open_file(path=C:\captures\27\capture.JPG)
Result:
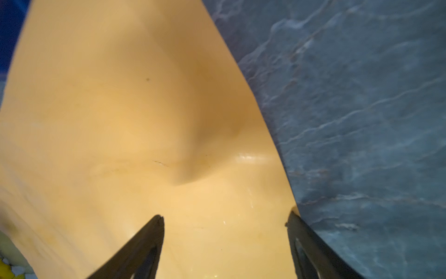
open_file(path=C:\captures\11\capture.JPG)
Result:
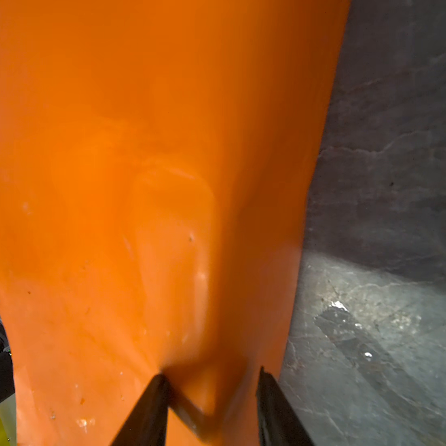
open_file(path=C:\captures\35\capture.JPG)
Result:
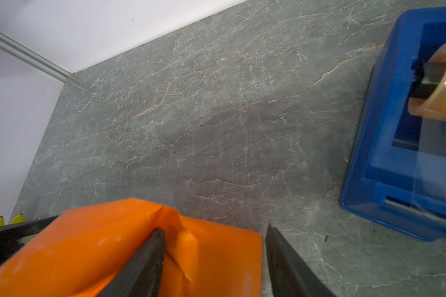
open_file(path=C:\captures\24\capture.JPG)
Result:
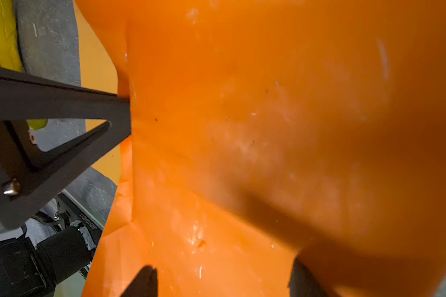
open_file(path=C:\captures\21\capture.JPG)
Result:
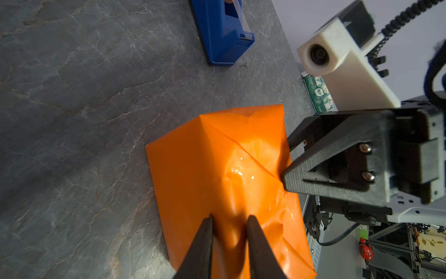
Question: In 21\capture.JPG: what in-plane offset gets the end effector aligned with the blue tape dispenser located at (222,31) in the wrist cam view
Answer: Left: 2 millimetres / up: 114 millimetres

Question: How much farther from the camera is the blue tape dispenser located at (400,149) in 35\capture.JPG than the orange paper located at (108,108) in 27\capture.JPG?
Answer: 22 millimetres

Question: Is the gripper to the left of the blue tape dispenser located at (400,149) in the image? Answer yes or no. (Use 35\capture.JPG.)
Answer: Yes

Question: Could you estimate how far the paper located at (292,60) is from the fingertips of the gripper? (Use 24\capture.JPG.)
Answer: Around 74 millimetres

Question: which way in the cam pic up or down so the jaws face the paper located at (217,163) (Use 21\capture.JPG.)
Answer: Up

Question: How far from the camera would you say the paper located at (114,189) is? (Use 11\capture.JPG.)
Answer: Around 71 millimetres

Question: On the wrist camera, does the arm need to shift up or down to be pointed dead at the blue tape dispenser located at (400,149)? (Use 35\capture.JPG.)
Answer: Up

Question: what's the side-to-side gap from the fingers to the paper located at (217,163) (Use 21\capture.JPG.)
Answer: Left: 4 millimetres

